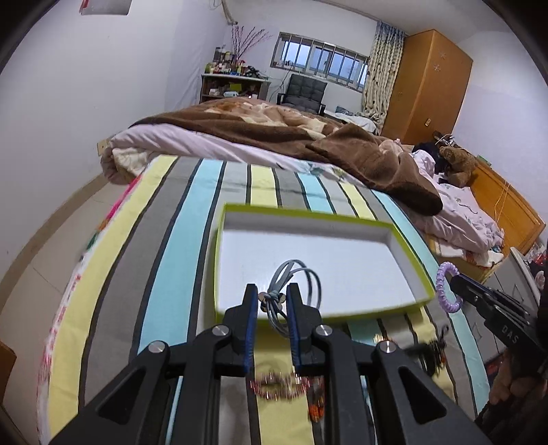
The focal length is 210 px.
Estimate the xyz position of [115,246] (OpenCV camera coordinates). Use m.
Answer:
(-0.189, 0.014, 0.205)

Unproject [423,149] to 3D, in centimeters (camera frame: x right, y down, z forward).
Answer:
(125.1, -70.9, 127.6)

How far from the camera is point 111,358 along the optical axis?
0.395ft

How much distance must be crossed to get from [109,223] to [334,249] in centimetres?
31.8

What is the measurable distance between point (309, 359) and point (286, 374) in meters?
0.12

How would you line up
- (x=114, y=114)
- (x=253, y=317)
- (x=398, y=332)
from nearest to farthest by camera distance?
(x=253, y=317)
(x=398, y=332)
(x=114, y=114)

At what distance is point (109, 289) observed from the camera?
0.546 ft

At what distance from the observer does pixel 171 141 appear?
0.53 m

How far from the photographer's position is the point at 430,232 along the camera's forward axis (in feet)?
2.07

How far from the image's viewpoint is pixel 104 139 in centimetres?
92.6

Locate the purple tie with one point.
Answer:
(445,285)

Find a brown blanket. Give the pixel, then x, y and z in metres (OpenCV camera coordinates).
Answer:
(284,133), at (0.054, -0.391, 0.739)

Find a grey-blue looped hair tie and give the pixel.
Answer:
(290, 271)

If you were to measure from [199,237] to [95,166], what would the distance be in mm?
1315

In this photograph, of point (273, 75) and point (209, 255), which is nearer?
point (209, 255)

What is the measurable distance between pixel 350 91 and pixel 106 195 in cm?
276.4

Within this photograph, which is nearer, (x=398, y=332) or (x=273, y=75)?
(x=398, y=332)

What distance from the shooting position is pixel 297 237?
0.29m

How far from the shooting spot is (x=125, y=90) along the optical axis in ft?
2.93

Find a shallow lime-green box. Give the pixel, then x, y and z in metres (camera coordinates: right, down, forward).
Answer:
(342, 291), at (0.086, 0.066, 0.236)

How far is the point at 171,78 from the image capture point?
132.9 cm
